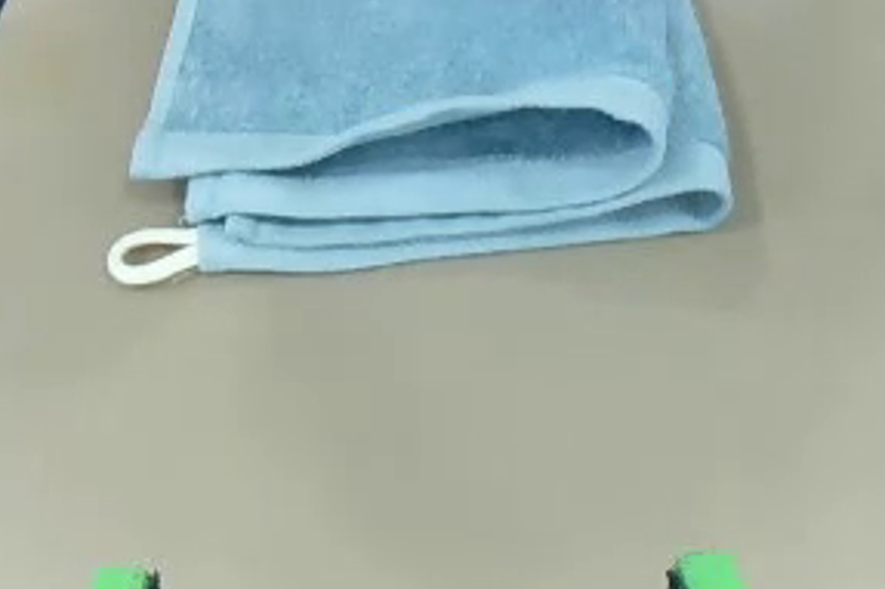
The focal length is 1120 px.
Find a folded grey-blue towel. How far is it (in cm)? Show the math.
Pixel: (420, 69)
Endpoints: (155, 80), (697, 20)
Apparent size = √((697 − 155)² + (80 − 20)²) = 545 px
Actual size ≈ 19.6 cm
Distance = focal length × actual size ÷ apparent size = 1120 × 19.6 ÷ 545 = 40.3 cm
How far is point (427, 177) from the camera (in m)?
0.365
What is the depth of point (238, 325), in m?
0.350
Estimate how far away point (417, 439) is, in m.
0.325
